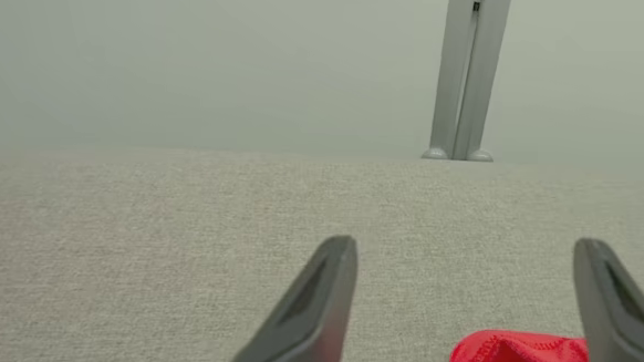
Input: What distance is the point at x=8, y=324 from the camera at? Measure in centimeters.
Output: About 27.7 cm.
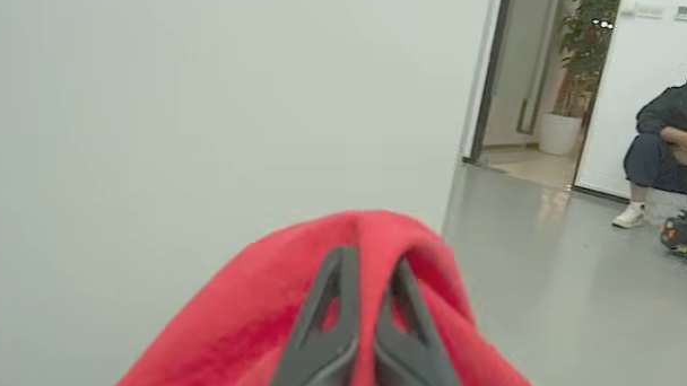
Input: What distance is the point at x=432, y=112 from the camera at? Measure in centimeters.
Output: About 109.7 cm.
